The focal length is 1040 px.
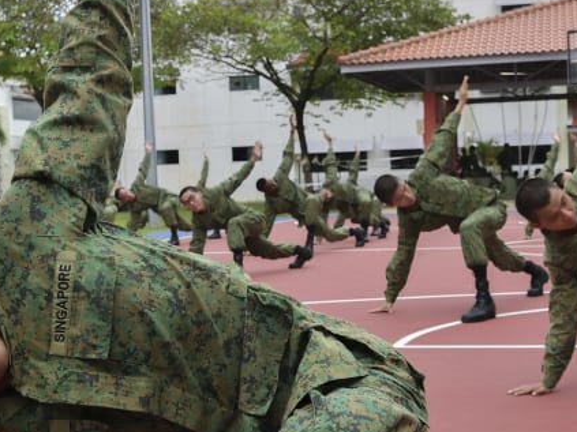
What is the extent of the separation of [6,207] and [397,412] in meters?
0.95

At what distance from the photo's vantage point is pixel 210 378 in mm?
2254

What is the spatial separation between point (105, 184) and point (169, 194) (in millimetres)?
16484

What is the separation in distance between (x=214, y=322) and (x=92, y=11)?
2.78 ft

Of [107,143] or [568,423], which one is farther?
[568,423]

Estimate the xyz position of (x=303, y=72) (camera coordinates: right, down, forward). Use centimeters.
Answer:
(47, -450, 3268)

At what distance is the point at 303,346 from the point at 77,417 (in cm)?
51

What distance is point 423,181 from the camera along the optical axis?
10023mm

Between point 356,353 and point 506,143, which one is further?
point 506,143

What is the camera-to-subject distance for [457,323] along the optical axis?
927 cm

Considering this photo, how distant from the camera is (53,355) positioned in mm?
2154

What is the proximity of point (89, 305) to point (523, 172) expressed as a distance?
36252mm

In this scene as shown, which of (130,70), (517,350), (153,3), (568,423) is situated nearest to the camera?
(130,70)

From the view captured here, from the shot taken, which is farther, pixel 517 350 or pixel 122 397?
pixel 517 350

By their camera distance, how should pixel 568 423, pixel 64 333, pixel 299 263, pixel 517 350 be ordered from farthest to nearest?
pixel 299 263, pixel 517 350, pixel 568 423, pixel 64 333

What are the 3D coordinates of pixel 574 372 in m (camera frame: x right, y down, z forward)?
(1.90, 1.04, 6.92)

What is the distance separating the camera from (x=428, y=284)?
12346 millimetres

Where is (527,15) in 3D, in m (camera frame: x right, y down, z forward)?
(6.34, -5.33, 27.70)

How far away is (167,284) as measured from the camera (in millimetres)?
2232

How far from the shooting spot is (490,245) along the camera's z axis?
32.5 feet

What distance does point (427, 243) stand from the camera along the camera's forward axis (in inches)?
735

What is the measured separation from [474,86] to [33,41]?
12163mm

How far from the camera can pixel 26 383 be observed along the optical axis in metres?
2.14
